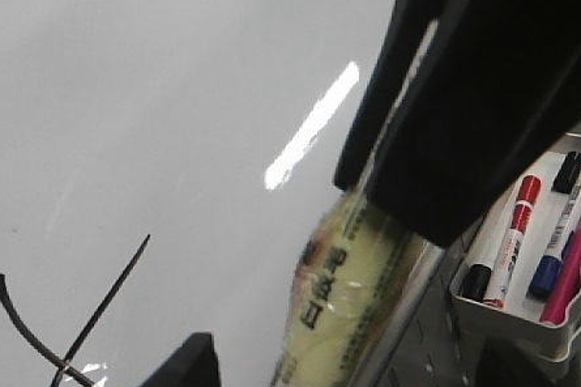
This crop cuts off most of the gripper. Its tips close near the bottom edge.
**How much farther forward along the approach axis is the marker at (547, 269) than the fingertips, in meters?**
0.340

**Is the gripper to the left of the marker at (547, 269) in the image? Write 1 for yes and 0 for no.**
1

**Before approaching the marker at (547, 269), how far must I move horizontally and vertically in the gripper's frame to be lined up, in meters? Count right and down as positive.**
0.157, 0.151

